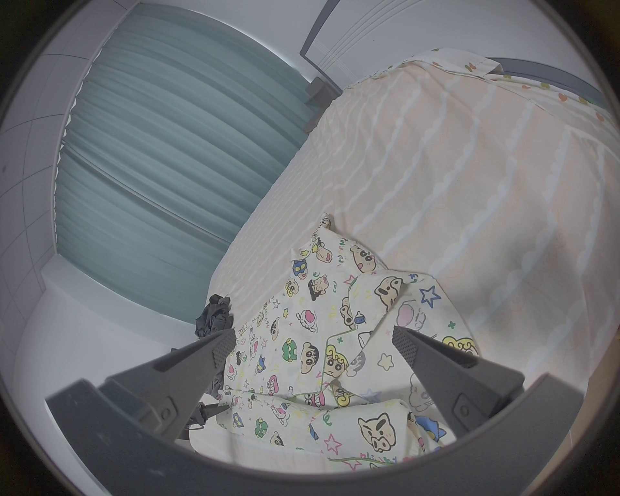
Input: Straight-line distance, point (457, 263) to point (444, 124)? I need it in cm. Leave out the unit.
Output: 23.7
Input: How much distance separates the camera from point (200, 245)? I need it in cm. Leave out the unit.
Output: 159.0
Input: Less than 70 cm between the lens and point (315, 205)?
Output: yes
